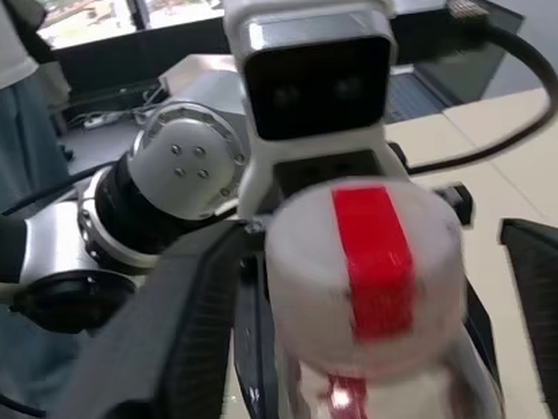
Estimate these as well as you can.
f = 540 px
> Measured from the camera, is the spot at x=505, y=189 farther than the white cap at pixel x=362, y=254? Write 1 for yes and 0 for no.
1
